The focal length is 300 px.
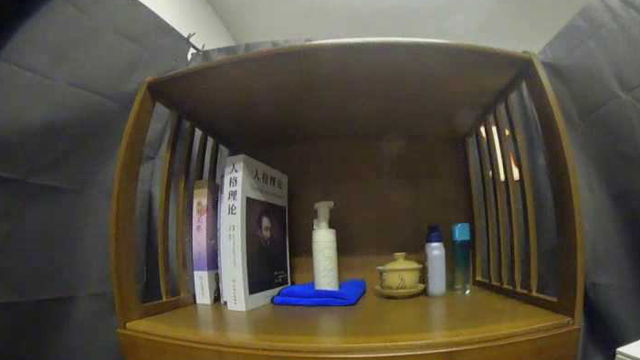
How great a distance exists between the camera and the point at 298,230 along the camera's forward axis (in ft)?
2.097

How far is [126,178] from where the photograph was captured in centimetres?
33.6

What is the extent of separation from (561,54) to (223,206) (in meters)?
1.564

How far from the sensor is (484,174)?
1.656ft

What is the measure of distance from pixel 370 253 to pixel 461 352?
0.396m

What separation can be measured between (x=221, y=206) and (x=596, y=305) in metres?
1.288

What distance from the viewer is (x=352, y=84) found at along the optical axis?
44.2 centimetres

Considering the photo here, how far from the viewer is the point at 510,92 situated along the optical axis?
0.386 m

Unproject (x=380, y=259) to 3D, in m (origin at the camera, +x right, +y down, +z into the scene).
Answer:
(0.125, 0.191, 0.596)

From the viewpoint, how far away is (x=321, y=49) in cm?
35.7

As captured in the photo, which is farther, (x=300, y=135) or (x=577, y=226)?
(x=300, y=135)

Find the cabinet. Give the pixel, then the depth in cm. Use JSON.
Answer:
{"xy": [348, 340], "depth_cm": 25.3}

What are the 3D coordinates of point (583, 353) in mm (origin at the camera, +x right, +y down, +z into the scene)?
(1020, 712, 614)

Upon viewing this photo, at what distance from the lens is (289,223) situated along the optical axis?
0.647 meters

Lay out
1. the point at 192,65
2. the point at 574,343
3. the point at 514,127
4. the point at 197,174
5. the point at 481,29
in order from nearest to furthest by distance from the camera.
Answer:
the point at 574,343, the point at 514,127, the point at 197,174, the point at 192,65, the point at 481,29

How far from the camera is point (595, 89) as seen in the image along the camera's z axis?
2.541 feet

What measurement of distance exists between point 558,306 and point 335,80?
458mm

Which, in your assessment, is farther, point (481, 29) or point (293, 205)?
point (481, 29)
